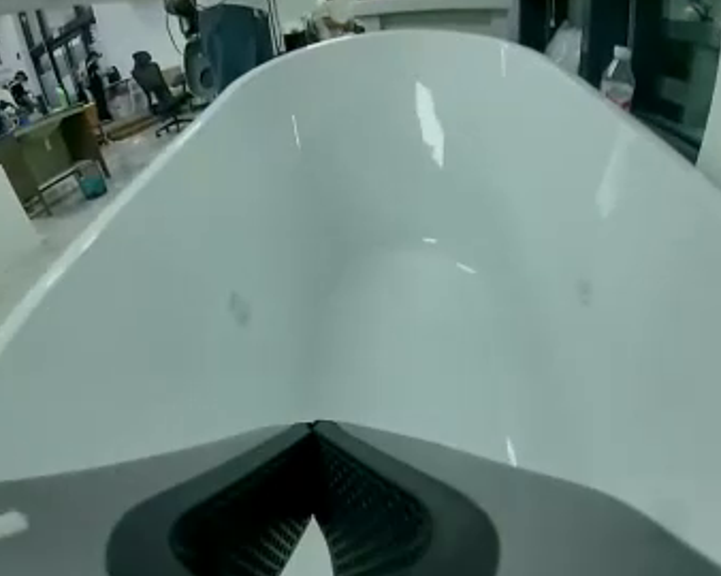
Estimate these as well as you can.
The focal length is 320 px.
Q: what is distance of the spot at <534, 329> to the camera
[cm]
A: About 57.3cm.
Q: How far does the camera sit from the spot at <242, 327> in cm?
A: About 50.7cm.
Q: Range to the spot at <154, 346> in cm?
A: About 31.5cm.
